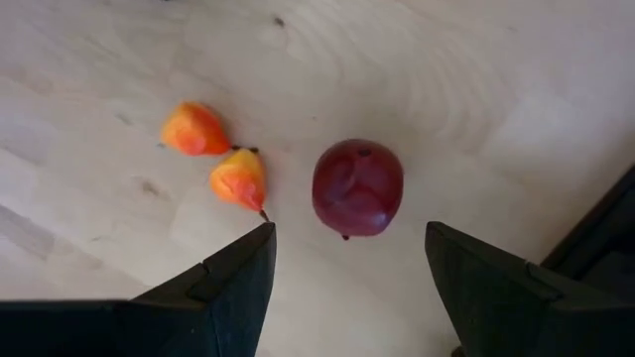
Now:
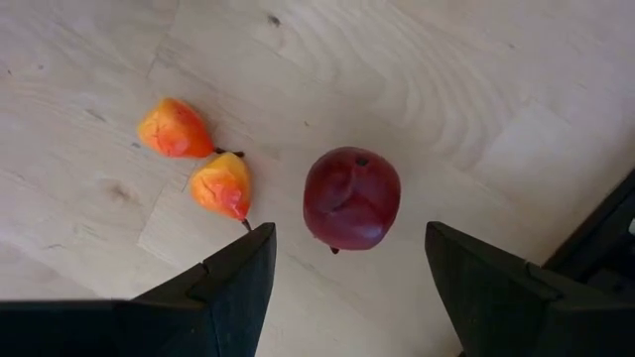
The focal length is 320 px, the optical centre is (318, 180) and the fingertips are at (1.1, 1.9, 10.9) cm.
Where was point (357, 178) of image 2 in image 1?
[360, 169]
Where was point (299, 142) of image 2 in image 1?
[308, 136]
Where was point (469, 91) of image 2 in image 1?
[472, 79]
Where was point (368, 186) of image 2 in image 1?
[371, 176]
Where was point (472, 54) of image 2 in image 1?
[473, 41]
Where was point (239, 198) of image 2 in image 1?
[254, 191]
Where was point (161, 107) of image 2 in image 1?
[180, 110]
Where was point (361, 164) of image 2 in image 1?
[364, 154]
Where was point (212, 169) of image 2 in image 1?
[229, 165]
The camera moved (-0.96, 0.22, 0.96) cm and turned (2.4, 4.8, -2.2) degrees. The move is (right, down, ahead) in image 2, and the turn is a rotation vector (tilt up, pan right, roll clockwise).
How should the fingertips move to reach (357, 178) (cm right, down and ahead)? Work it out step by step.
In image 1: (360, 169)
Lens distortion: small
Corrected for the turn = (360, 169) rotated by (-2.4, -4.8, 2.2) degrees = (333, 184)
Disparity in x = 333 - 357 = -24 px
Pixels from centre = 333 - 318 = 15 px
Depth = (focal length · move right - pixels from centre · move ahead) / disparity = (320 · (-0.96) - 15 · 0.96) / (-24) = (-307.2 - 14.4) / (-24) = -321.6 / (-24) = 13.4 cm
Right of the camera = (x - centre x) · depth / focal length = (357 - 318) · 13.4 / 320 = 1.6 cm
Down from the camera = (y - centre y) · depth / focal length = (178 - 180) · 13.4 / 320 = -0.1 cm
Offset = (right, down, depth) - fingertips = (1.6, -0.1, 13.4) - (1.1, 1.9, 10.9) = (0.5, -2.0, 2.5) cm
If I closed now, would that point be between the fingertips? no
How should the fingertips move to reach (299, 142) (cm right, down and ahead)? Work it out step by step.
In image 1: (308, 136)
Lens distortion: small
Corrected for the turn = (308, 136) rotated by (-2.4, -4.8, 2.2) degrees = (283, 149)
Disparity in x = 283 - 299 = -16 px
Pixels from centre = 283 - 318 = -35 px
Depth = (focal length · move right - pixels from centre · move ahead) / disparity = (320 · (-0.96) - (-35) · 0.96) / (-16) = (-307.2 - (-33.6)) / (-16) = -273.6 / (-16) = 17.1 cm
Right of the camera = (x - centre x) · depth / focal length = (299 - 318) · 17.1 / 320 = -1.0 cm
Down from the camera = (y - centre y) · depth / focal length = (142 - 180) · 17.1 / 320 = -2.0 cm
Offset = (right, down, depth) - fingertips = (-1.0, -2.0, 17.1) - (1.1, 1.9, 10.9) = (-2.1, -3.9, 6.2) cm
If I closed now, would that point be between the fingertips? no
